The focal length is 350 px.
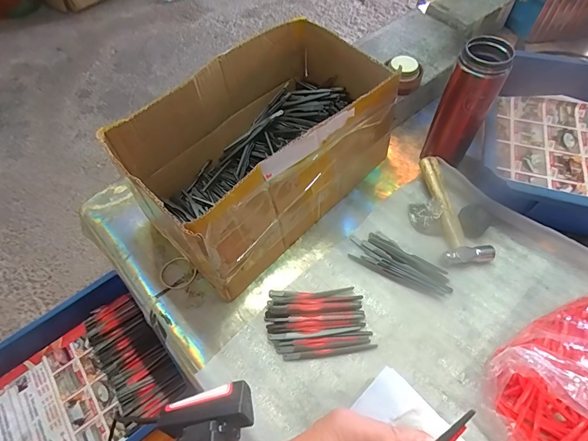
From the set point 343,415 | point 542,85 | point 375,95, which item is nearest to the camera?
point 343,415

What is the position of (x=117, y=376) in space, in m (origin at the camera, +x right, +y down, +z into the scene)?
(-0.313, 0.276, 0.623)

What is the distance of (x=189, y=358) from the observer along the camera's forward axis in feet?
1.28

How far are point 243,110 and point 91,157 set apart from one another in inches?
38.20

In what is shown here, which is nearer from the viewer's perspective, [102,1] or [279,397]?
[279,397]

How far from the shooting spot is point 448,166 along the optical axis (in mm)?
488

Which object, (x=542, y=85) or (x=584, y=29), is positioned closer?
(x=542, y=85)

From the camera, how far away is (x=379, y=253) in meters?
0.44

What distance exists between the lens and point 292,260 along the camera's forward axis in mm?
449

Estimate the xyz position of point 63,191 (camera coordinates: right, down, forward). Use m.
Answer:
(-0.782, -0.099, 1.194)

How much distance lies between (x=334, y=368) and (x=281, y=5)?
187.3 cm

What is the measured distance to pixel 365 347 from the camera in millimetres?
389

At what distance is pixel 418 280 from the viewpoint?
1.395 feet

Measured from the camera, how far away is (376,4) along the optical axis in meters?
1.79

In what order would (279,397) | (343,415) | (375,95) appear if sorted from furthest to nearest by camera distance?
(375,95)
(279,397)
(343,415)

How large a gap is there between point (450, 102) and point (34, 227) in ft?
4.01

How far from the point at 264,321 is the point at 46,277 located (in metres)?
0.94

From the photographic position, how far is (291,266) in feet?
1.46

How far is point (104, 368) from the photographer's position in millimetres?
634

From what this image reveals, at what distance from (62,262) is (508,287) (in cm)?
114.7

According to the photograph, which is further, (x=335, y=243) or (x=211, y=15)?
(x=211, y=15)

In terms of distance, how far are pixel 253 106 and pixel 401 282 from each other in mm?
321

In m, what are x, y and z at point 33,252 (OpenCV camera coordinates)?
(-0.779, 0.096, 1.052)
